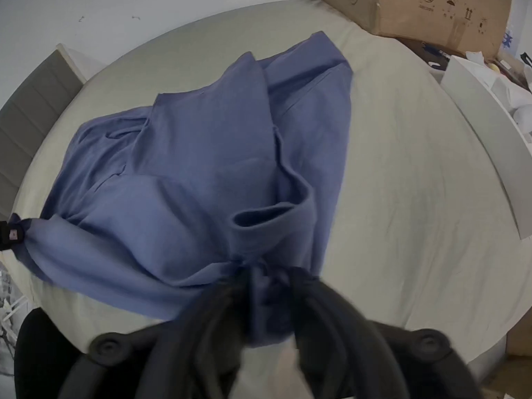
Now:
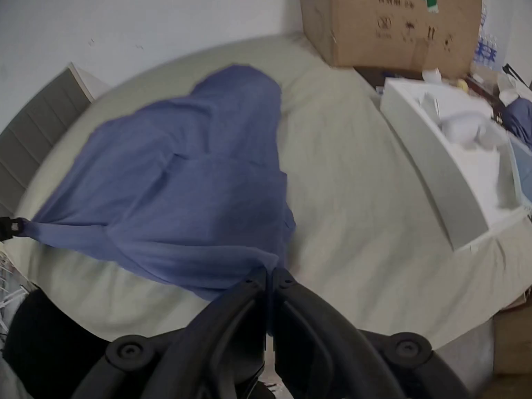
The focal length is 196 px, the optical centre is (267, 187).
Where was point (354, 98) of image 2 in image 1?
[413, 70]
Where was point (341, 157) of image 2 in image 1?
[429, 136]
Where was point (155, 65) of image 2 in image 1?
[154, 36]
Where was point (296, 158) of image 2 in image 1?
[386, 133]
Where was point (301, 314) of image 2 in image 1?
on the gripper
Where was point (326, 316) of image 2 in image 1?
on the gripper
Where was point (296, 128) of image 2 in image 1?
[371, 97]
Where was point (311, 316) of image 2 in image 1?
on the gripper
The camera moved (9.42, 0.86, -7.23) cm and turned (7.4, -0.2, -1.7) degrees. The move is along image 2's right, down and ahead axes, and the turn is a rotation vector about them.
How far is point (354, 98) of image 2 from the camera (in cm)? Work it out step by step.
Match in image 1: (413, 70)
Lens distortion: too large to triangulate
Depth ≈ 33.9 cm
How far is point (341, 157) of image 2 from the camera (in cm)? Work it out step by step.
Match in image 1: (429, 136)
Lens distortion: too large to triangulate
Depth ≈ 25.5 cm
